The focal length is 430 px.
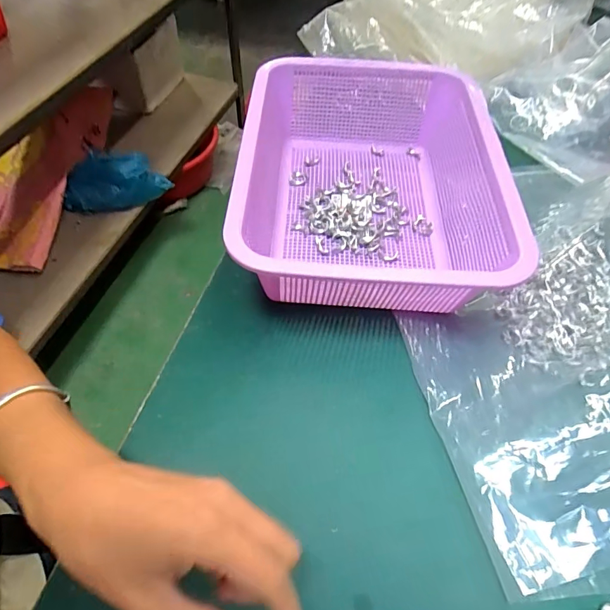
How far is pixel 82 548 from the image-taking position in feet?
0.564

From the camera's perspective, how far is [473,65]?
518mm

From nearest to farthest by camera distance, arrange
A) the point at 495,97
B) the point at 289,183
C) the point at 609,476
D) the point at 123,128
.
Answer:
1. the point at 609,476
2. the point at 289,183
3. the point at 495,97
4. the point at 123,128

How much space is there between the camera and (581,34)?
57.7 cm

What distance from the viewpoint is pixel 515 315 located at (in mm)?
364

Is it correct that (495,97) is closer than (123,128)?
Yes

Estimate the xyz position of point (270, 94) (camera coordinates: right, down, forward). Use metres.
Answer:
(-0.035, -0.207, 0.434)

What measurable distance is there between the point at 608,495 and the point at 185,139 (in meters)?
1.468

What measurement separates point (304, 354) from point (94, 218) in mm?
1007

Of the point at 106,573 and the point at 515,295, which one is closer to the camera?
the point at 106,573

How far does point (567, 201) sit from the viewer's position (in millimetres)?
459

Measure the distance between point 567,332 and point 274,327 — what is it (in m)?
0.236

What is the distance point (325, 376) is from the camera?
0.333 meters

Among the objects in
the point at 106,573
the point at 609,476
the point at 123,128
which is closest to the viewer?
the point at 106,573

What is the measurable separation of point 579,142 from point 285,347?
42.9 cm

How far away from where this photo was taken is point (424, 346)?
35.3cm

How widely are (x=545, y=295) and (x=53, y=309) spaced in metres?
1.030

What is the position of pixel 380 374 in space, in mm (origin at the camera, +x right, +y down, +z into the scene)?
(58, 55, 334)

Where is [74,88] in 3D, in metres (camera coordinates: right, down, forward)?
(-0.654, -0.609, 1.207)

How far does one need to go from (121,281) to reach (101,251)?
19.6cm

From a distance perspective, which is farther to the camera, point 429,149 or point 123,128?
point 123,128

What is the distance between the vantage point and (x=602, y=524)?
237 millimetres

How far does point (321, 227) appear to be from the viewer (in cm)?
41.6
